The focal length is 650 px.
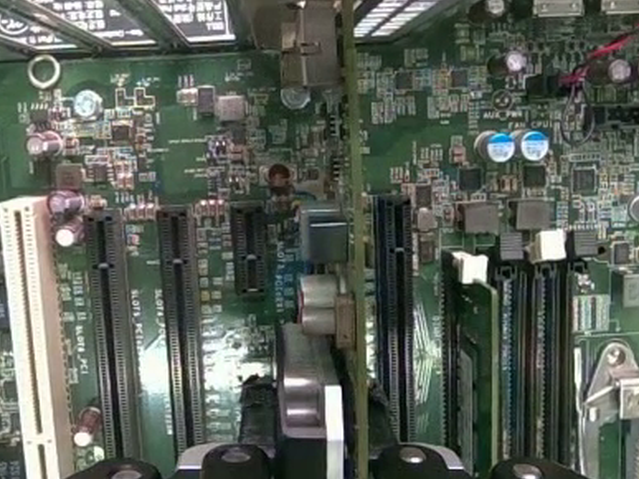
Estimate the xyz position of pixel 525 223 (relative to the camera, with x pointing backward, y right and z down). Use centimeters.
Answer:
(-19.0, 5.9, -0.5)

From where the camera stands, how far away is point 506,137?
182 mm

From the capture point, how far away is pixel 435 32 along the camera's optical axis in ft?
0.597

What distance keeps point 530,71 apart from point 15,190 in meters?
0.150

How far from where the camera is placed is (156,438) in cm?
19.4

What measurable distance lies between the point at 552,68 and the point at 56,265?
0.152 metres

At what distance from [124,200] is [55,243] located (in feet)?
0.075

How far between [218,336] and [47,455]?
0.058 m

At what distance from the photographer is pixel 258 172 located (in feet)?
0.606

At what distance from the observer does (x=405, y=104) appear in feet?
0.608

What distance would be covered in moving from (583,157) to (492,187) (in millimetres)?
28

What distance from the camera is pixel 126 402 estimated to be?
0.624ft

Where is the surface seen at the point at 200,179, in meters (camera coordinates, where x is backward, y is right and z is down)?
(-0.183, -0.034, -0.017)

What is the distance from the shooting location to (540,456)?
0.205m

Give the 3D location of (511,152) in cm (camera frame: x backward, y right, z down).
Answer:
(-18.2, 5.3, -2.4)

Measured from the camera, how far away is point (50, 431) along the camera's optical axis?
0.588 feet

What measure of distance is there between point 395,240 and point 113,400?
94 millimetres

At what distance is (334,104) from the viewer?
0.183 metres
